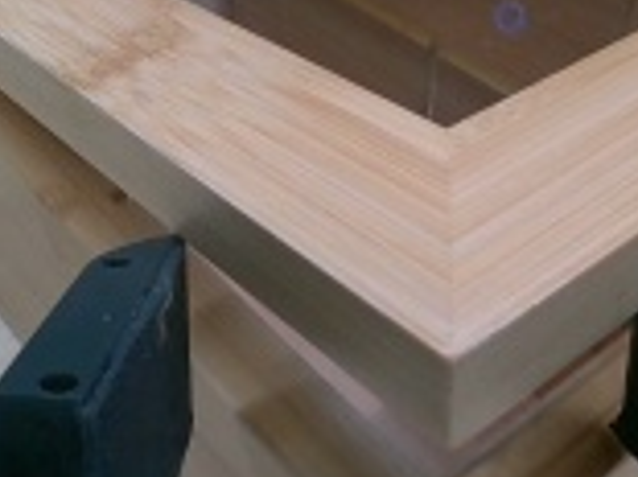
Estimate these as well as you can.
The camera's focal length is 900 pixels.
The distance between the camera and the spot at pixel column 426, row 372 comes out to 7 centimetres.
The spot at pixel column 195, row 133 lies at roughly 9 centimetres from the camera.
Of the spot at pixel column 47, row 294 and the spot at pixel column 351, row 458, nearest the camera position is the spot at pixel column 351, row 458.
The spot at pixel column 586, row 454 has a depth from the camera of 9 centimetres.
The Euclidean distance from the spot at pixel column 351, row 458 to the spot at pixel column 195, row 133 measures 4 centimetres.
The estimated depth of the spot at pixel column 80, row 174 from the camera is 14 centimetres.
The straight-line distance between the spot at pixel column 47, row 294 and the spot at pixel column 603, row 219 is 12 centimetres.
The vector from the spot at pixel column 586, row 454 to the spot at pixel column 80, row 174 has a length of 9 centimetres.
